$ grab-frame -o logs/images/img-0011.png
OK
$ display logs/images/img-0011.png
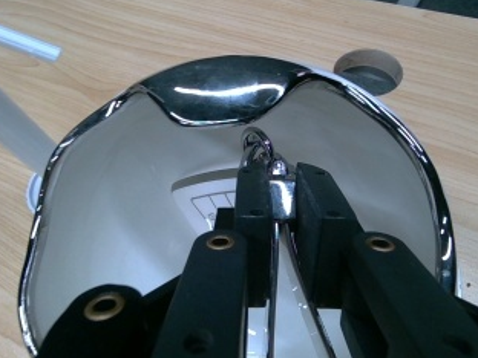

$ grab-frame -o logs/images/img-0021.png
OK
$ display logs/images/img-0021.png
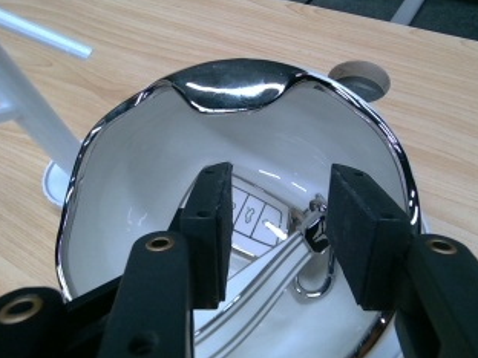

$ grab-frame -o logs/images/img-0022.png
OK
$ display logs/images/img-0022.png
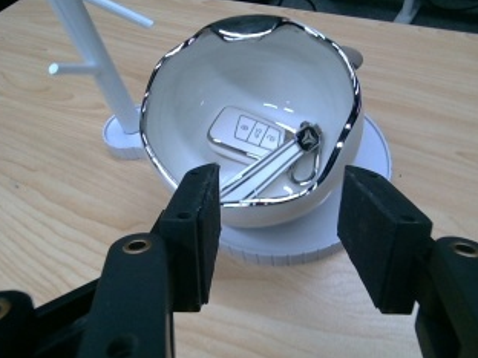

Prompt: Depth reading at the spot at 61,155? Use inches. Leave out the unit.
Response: 12.9

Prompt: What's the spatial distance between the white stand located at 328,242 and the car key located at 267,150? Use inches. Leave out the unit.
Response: 3.0

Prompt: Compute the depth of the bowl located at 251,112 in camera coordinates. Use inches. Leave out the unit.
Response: 10.2

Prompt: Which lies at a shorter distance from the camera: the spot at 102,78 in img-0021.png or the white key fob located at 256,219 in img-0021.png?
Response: white key fob located at 256,219 in img-0021.png

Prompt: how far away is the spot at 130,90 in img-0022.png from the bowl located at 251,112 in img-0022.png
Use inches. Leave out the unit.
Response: 7.0

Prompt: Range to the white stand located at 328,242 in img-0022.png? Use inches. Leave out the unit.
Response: 8.5

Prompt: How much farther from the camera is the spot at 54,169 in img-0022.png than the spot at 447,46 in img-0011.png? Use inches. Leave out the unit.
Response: 3.0

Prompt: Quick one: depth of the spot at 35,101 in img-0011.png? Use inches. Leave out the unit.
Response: 11.3

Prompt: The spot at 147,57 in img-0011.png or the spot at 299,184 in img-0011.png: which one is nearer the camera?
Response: spot at 299,184 in img-0011.png

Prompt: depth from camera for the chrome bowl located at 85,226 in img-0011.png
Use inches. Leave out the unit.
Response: 5.0

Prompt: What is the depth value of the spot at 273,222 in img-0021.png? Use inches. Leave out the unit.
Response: 6.7

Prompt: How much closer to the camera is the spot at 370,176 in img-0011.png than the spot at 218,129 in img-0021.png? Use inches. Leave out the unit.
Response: 2.9

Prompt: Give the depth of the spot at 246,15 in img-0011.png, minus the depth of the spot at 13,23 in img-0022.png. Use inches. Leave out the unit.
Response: -8.6

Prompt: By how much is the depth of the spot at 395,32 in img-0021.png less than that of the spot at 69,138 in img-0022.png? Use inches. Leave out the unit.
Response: 2.0

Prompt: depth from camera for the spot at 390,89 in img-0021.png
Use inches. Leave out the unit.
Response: 10.2

